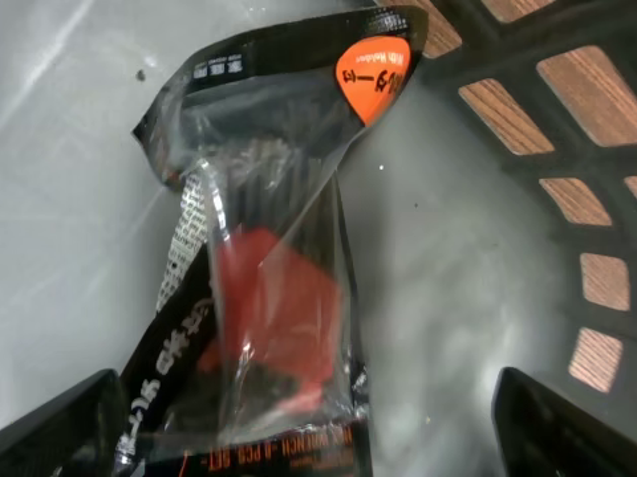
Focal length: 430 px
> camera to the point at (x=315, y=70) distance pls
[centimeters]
8.1
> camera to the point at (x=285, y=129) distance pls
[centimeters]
8.0
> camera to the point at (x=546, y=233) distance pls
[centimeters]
13.5
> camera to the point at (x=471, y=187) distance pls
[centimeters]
13.3
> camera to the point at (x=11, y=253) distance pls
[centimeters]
10.0
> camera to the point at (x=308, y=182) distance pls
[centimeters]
8.4
